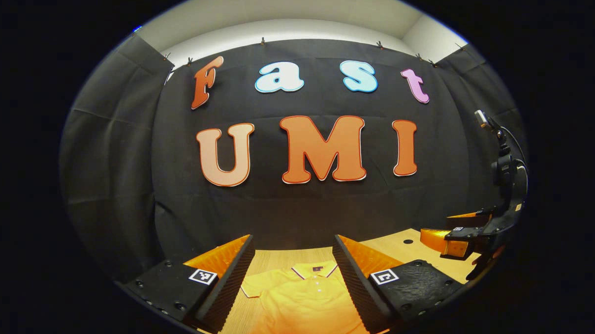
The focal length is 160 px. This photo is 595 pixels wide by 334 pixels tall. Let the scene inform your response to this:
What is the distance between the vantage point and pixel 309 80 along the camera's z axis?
663 mm

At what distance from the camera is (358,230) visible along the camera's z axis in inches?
27.25

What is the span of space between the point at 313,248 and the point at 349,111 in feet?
2.558

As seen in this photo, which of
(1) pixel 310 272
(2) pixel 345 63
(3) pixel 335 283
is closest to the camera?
(3) pixel 335 283

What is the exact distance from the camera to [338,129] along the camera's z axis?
66.3cm

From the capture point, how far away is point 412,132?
66.6 centimetres

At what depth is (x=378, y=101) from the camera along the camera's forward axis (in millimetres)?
667

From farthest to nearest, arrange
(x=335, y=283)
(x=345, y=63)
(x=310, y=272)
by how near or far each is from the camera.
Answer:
(x=345, y=63) > (x=310, y=272) > (x=335, y=283)

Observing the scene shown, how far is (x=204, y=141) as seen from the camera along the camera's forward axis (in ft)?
2.183

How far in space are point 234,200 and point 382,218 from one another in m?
0.752

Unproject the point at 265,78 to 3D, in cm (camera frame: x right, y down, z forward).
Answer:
(-15.7, -50.5, 65.8)

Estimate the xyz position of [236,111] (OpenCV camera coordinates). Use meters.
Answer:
(-0.287, -0.303, 0.665)

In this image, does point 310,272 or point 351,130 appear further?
point 351,130

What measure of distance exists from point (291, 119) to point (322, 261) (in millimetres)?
715

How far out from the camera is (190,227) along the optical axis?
0.610 meters

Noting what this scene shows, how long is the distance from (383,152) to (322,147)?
30.5 cm

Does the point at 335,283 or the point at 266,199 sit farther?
the point at 266,199

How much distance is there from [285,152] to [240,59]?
69.2 cm

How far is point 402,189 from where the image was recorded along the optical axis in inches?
26.74

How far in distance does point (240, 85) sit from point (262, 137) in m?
0.350

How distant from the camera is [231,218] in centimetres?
68.3

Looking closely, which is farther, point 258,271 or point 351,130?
point 351,130

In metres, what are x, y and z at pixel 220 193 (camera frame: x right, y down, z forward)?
(-0.366, 0.144, 0.679)
